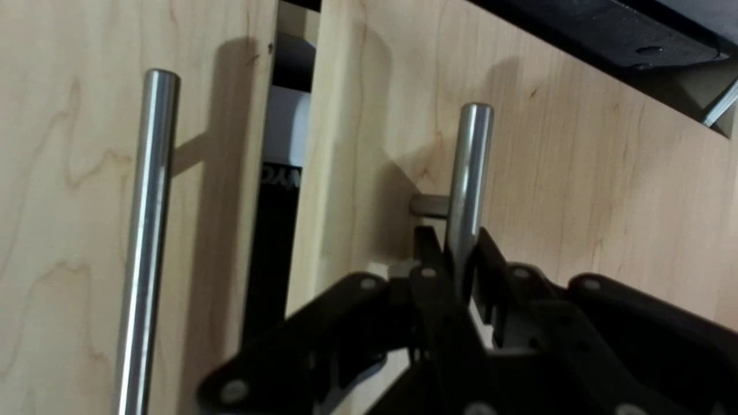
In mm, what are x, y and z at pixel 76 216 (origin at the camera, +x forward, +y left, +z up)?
(162, 112, -3)

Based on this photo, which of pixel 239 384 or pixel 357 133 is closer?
pixel 239 384

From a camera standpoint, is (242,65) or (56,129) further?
(242,65)

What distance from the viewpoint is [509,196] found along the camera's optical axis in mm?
225

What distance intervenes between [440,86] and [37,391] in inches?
8.00

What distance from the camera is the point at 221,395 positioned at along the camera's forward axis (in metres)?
0.081

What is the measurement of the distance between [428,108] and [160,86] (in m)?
0.107

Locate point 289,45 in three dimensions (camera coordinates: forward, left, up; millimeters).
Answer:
(218, 41, 84)

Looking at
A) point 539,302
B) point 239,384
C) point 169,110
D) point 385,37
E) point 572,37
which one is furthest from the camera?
point 572,37

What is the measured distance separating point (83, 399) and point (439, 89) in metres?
0.195

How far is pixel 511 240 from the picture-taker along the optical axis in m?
0.230

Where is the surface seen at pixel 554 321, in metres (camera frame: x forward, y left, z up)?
(0.097, -0.042, -0.026)

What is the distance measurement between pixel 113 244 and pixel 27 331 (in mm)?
42

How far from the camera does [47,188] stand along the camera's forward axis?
0.513 feet

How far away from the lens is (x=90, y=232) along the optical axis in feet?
0.538

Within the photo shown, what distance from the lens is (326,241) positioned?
16.5 centimetres

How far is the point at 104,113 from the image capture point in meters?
0.164

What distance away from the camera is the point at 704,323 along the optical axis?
10.4cm

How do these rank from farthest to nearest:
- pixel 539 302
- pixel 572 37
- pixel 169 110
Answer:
pixel 572 37
pixel 169 110
pixel 539 302

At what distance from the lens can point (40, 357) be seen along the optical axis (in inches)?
6.30

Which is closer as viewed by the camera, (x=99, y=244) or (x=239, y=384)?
(x=239, y=384)

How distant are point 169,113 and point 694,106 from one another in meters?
0.477

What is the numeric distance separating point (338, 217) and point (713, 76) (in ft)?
1.411
